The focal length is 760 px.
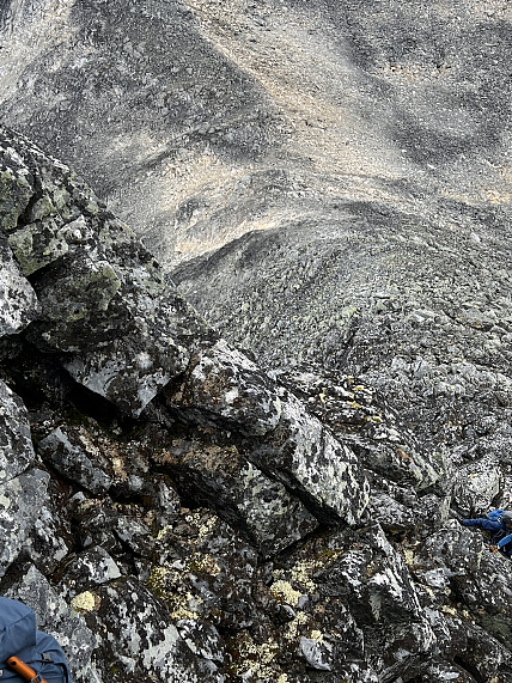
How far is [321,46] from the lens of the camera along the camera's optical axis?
4814 cm

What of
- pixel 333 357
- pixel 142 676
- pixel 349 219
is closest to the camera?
pixel 142 676

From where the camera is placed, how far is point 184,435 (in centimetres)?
1022

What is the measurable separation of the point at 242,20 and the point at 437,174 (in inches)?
687

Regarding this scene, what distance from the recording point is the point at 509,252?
31.7 m

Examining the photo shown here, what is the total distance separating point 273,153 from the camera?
127ft

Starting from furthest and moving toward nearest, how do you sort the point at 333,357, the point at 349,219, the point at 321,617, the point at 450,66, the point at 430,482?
the point at 450,66, the point at 349,219, the point at 333,357, the point at 430,482, the point at 321,617

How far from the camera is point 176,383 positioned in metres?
10.4

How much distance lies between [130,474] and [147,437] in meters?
0.65

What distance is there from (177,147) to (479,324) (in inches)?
869

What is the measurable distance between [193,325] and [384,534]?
4.30 meters

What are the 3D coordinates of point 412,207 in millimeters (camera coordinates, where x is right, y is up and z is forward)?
(6951, 5911, 34827)

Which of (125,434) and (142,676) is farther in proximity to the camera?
(125,434)

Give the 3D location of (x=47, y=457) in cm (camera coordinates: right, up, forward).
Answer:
(-251, -140, 906)

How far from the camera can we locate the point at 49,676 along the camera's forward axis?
5077 millimetres

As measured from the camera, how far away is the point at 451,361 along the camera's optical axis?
22503mm

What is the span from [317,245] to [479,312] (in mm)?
6639

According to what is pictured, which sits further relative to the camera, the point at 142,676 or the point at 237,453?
the point at 237,453

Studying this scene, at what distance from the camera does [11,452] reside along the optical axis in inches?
331

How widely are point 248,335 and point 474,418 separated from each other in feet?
30.0

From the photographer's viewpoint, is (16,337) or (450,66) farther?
(450,66)

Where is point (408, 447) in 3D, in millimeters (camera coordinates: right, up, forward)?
(2861, -2011, 14290)

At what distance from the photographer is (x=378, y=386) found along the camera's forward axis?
72.6 ft
